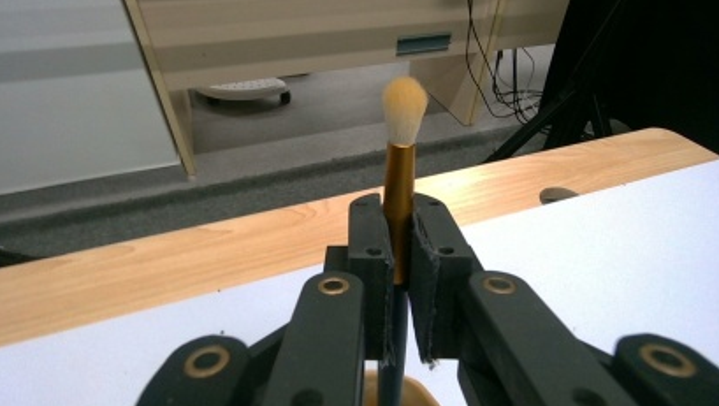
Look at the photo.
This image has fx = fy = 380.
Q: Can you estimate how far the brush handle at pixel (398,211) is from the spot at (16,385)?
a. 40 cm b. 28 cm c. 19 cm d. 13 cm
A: b
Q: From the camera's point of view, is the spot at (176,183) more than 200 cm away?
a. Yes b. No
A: b
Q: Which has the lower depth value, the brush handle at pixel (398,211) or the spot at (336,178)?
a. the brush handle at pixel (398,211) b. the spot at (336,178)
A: a
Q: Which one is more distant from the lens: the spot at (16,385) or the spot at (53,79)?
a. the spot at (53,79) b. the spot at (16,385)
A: a
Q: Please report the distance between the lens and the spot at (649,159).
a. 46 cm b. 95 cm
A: a
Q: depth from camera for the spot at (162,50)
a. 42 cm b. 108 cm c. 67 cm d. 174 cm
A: b
